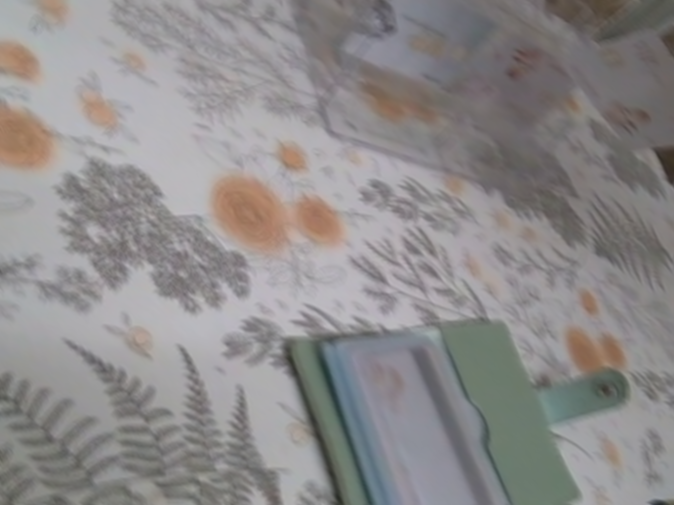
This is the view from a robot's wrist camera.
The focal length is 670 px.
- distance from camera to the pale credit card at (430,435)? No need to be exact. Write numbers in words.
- twelve inches
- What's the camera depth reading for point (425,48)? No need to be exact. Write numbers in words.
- sixteen inches
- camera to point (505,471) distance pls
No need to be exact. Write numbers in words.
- thirteen inches
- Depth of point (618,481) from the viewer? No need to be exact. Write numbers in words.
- sixteen inches
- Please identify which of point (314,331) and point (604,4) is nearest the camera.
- point (314,331)
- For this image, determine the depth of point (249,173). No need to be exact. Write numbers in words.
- thirteen inches
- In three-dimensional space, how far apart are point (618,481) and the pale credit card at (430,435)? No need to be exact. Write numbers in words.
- seven inches
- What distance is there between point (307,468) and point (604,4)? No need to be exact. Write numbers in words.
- thirty-two inches
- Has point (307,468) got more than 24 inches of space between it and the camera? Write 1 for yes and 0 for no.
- 0
